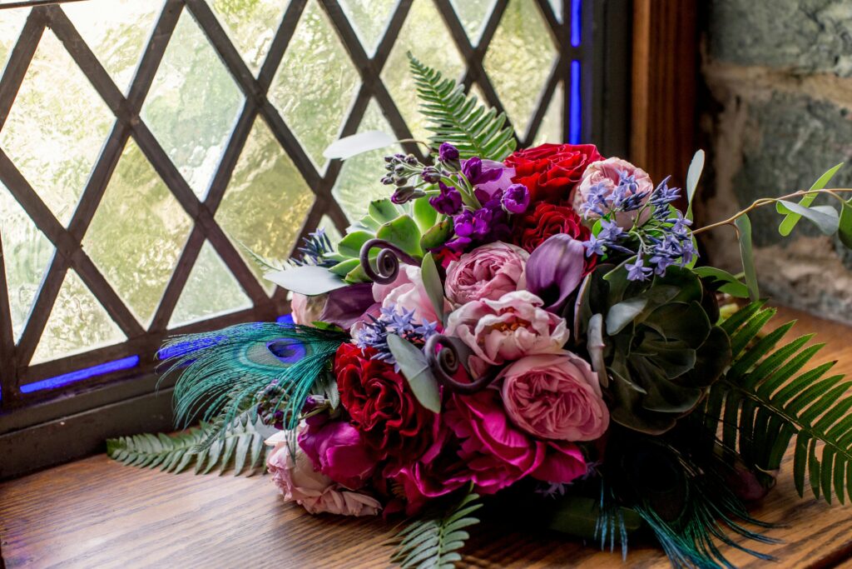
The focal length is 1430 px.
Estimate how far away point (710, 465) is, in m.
0.926
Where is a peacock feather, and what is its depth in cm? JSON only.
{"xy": [248, 370], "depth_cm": 94.2}
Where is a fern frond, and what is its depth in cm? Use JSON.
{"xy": [190, 453], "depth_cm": 102.2}
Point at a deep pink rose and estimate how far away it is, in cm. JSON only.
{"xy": [505, 446], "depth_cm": 86.5}
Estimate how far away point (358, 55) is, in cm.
112.0
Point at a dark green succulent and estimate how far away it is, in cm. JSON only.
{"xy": [651, 344], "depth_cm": 88.3}
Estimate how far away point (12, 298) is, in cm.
100.9
